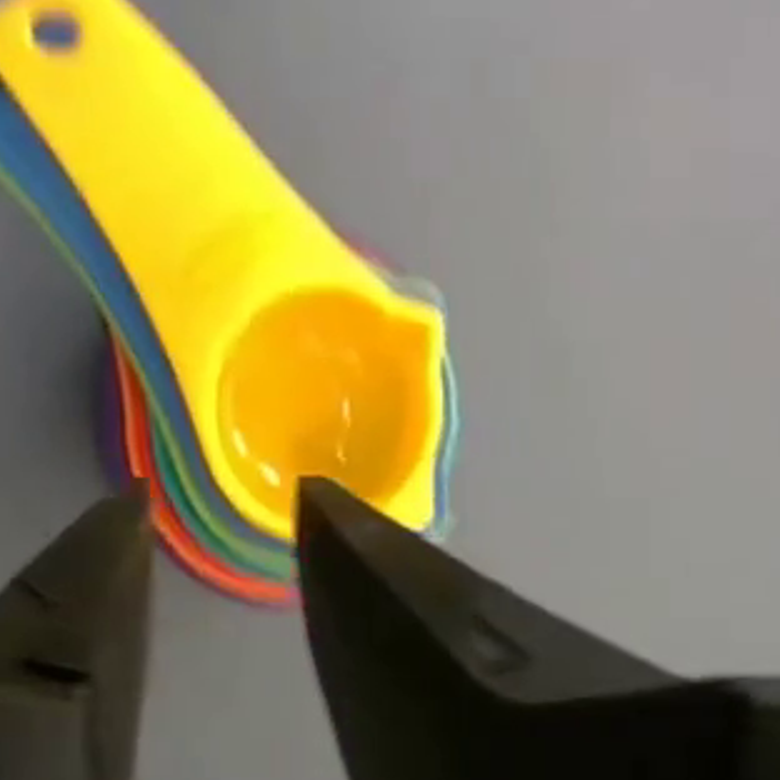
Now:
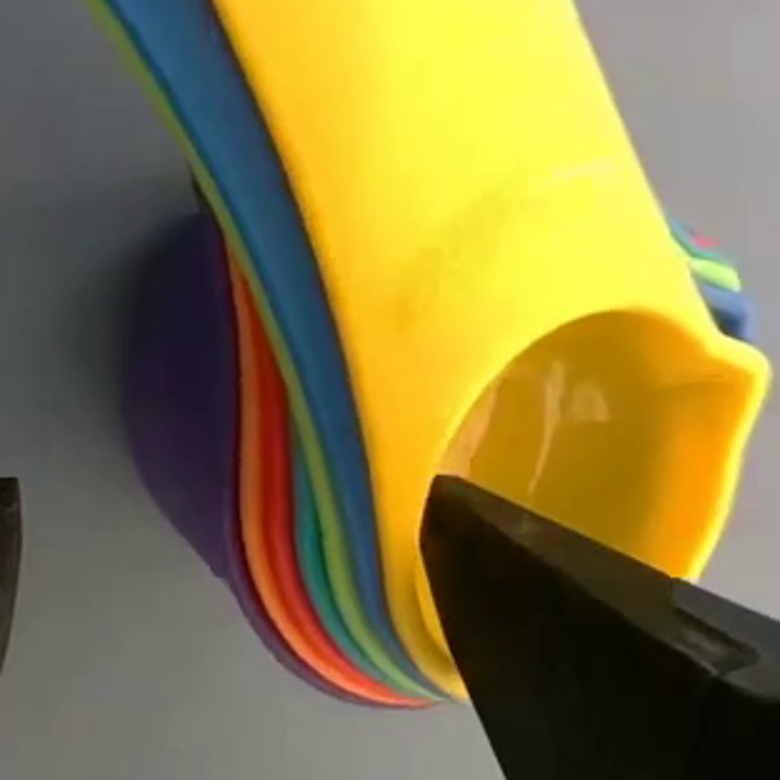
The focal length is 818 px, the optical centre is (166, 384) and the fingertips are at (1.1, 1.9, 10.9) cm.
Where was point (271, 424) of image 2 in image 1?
[132, 391]
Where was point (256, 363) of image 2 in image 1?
[120, 360]
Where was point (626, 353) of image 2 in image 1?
[354, 325]
